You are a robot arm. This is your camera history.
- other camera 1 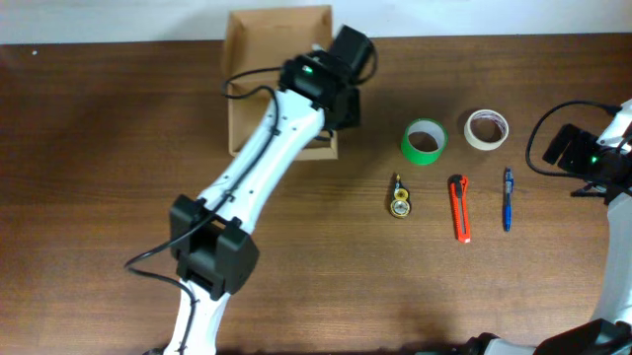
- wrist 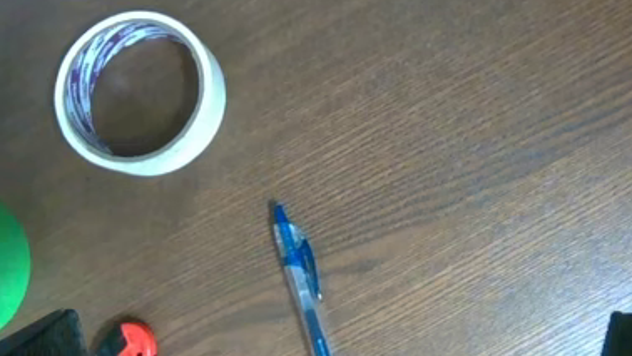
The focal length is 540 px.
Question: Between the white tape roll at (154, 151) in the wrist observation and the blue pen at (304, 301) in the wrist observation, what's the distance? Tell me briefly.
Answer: The distance is about 11.3 centimetres.

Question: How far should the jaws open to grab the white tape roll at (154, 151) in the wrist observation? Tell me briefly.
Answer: Close to 9.0 centimetres.

